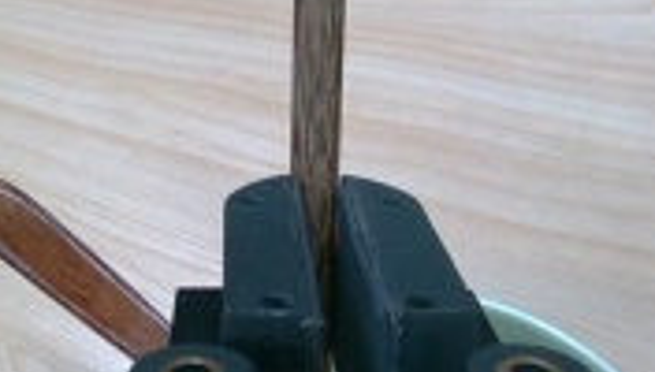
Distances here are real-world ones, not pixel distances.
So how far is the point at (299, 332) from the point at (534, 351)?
about 2.2 centimetres
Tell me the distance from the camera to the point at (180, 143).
about 33.7 centimetres
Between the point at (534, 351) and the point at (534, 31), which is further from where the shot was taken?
the point at (534, 31)
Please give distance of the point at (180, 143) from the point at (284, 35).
about 6.8 centimetres
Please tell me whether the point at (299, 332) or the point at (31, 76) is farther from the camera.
the point at (31, 76)
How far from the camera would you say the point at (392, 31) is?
about 34.2 centimetres
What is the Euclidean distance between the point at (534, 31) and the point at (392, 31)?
about 5.6 centimetres
